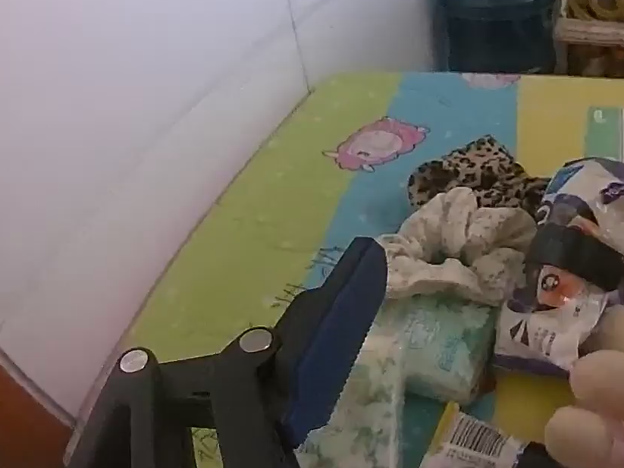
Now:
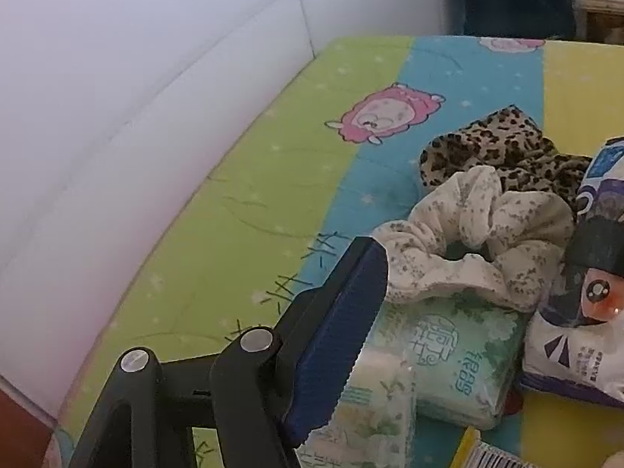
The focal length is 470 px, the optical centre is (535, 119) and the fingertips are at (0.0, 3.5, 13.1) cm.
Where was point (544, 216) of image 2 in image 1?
[513, 228]
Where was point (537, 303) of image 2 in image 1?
[505, 296]
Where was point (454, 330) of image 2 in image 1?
[437, 320]
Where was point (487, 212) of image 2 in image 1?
[464, 224]
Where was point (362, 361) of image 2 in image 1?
[362, 351]
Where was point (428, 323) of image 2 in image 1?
[415, 315]
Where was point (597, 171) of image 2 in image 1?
[553, 188]
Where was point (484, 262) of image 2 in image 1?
[462, 265]
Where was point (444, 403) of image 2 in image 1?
[429, 380]
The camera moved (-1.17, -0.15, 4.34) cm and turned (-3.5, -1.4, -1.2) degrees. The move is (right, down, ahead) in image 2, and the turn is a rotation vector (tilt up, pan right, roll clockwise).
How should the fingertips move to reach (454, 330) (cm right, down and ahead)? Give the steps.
In image 1: (437, 320)
Lens distortion: noticeable, but triangulation still works here
Corrected for the turn = (437, 320) rotated by (3.5, 1.4, 1.2) degrees = (447, 284)
Shift in y = 284 − 330 = -46 px
Pixels from centre = 284 − 119 = 165 px
Depth = (focal length × move down − pixels from centre × move ahead) ÷ shift = (470 × (-0.15) − 165 × 4.34) ÷ (-46) = (-70.5 − 716.1) ÷ (-46) = -786.6 ÷ (-46) = 17.1 cm
Right of the camera ≈ -3.2 cm
Down from the camera ≈ 8.4 cm
From the fingertips = (right, down, depth) − fingertips = (-3.2, 8.4, 17.1) − (0.0, 3.5, 13.1) = (-3.2, 4.9, 4.0) cm
If I closed now, would that point be between the fingertips? no
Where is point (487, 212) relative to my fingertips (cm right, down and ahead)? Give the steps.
In image 1: (464, 224)
Lens distortion: small
Corrected for the turn = (464, 224) rotated by (3.5, 1.4, 1.2) degrees = (475, 193)
Shift in y = 193 − 212 = -19 px
Pixels from centre = 193 − 119 = 74 px
Depth = (focal length × move down − pixels from centre × move ahead) ÷ shift = (470 × (-0.15) − 74 × 4.34) ÷ (-19) = (-70.5 − 321.16) ÷ (-19) = -391.66 ÷ (-19) = 20.6 cm
Right of the camera = (x − centre x) × depth ÷ focal length = (487 − 535) × 20.6 ÷ 470 = -2.1 cm
Down from the camera = (y − centre y) × depth ÷ focal length = (212 − 119) × 20.6 ÷ 470 = 4.1 cm
From the fingertips = (right, down, depth) − fingertips = (-2.1, 4.1, 20.6) − (0.0, 3.5, 13.1) = (-2.1, 0.6, 7.5) cm
If I closed now, would that point be between the fingertips? no
